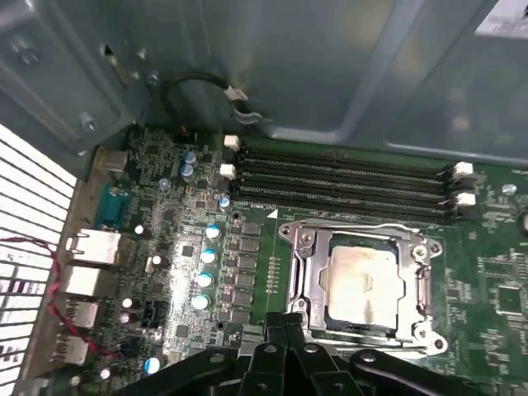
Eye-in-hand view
In camera coordinates, the green motherboard seen at 487,273 has a depth of 20.0 centimeters.
The shiny cpu cover seen at 307,276 lies at a distance from the green motherboard seen at 487,273 of about 11.3 centimeters.
The actual distance between the point at 254,200 and the point at 419,58 is close to 11.7 centimeters.
The point at 254,200 lies at roughly 20.9 centimeters from the camera.
The Euclidean distance from the point at 506,192 to the point at 217,53 measures 20.4 centimeters.
Relative to the camera, the point at 217,53 sits at a depth of 15.9 centimeters.
From the viewpoint of this photo, the shiny cpu cover seen at 307,276 is 19.2 centimeters away.
